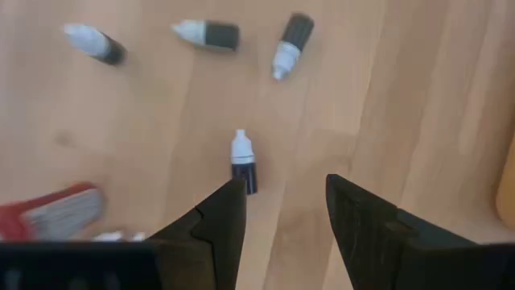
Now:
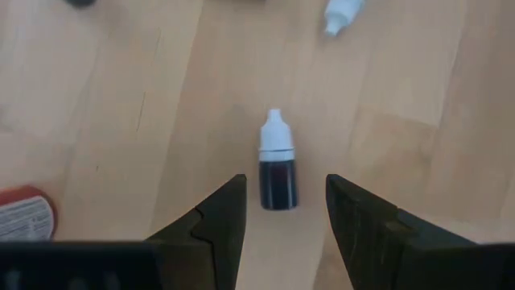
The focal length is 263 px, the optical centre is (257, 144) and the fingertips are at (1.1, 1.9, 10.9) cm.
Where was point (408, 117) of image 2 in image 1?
[335, 130]
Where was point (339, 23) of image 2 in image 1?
[282, 72]
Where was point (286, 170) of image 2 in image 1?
[248, 169]
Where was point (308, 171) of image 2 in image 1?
[264, 169]
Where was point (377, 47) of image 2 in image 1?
[312, 84]
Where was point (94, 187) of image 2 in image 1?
[125, 183]
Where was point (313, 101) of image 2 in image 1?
[267, 122]
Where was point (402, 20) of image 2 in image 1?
[330, 64]
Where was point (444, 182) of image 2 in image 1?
[362, 175]
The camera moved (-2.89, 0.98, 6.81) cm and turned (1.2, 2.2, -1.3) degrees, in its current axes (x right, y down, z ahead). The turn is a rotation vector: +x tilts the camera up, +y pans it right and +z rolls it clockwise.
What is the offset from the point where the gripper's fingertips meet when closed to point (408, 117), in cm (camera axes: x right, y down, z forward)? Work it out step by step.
In image 1: (335, 130)
Lens distortion: small
With the camera's turn undone = (335, 130) rotated by (-1.2, -2.2, 1.3) degrees = (324, 137)
Parallax in x = 324 - 408 = -84 px
Pixels from centre = 324 - 257 = 67 px
Depth = (focal length * move right - pixels from centre * move ahead) / parallax = (263 * (-2.89) - 67 * 6.81) / (-84) = (-760.07 - 456.27) / (-84) = -1216.34 / (-84) = 14.5 cm
Right of the camera = (x - centre x) * depth / focal length = (408 - 257) * 14.5 / 263 = 8.3 cm
Down from the camera = (y - centre y) * depth / focal length = (117 - 144) * 14.5 / 263 = -1.5 cm
Offset = (right, down, depth) - fingertips = (8.3, -1.5, 14.5) - (1.1, 1.9, 10.9) = (7.2, -3.4, 3.6) cm
If I closed now, would that point be between the fingertips? no
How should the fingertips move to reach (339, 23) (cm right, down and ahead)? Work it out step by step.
In image 1: (282, 72)
Lens distortion: small
With the camera's turn undone = (282, 72) rotated by (-1.2, -2.2, 1.3) degrees = (273, 79)
Parallax in x = 273 - 339 = -66 px
Pixels from centre = 273 - 257 = 16 px
Depth = (focal length * move right - pixels from centre * move ahead) / parallax = (263 * (-2.89) - 16 * 6.81) / (-66) = (-760.07 - 108.96) / (-66) = -869.03 / (-66) = 13.2 cm
Right of the camera = (x - centre x) * depth / focal length = (339 - 257) * 13.2 / 263 = 4.1 cm
Down from the camera = (y - centre y) * depth / focal length = (23 - 144) * 13.2 / 263 = -6.1 cm
Offset = (right, down, depth) - fingertips = (4.1, -6.1, 13.2) - (1.1, 1.9, 10.9) = (3.0, -8.0, 2.3) cm
If I closed now, would that point be between the fingertips? no
